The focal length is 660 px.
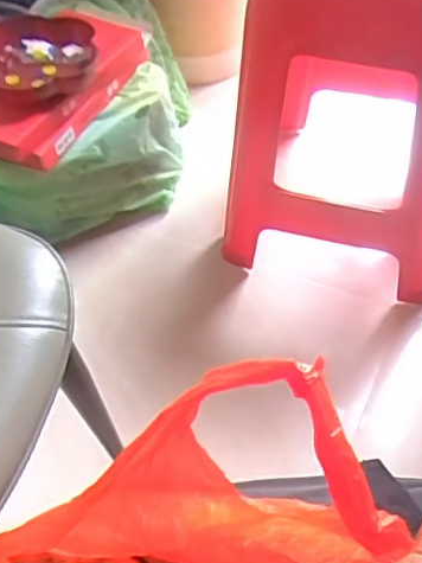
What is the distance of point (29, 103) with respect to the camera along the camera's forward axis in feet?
3.138

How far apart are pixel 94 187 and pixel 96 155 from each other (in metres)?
0.090

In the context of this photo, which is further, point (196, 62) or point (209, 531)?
point (196, 62)

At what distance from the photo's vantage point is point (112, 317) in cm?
102.9

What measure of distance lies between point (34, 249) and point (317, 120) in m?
0.850

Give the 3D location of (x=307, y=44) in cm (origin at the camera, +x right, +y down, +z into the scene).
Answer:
(11.6, -27.7, 79.8)

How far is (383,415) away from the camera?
0.944 m

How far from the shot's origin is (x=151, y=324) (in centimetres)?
101.9

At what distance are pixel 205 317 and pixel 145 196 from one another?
260 millimetres

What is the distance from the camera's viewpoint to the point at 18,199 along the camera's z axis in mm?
1031

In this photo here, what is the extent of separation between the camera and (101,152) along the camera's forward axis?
1.028 m

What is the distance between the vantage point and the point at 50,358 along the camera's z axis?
1.660ft

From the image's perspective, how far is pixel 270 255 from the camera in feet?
3.429

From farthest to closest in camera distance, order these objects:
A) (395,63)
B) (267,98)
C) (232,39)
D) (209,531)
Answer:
(232,39) > (267,98) > (395,63) > (209,531)

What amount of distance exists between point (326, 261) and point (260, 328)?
14.6cm

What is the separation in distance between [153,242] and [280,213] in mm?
278

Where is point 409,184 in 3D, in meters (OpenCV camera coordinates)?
(0.270, -0.131, 0.889)

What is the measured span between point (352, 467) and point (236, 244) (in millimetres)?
824

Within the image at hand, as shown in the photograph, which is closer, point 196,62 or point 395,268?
point 395,268

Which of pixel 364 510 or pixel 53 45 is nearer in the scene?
pixel 364 510

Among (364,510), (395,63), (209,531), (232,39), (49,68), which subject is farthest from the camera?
(232,39)

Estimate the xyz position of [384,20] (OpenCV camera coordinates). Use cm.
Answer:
(19.0, -28.2, 73.2)

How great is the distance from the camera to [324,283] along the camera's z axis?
41.15 inches
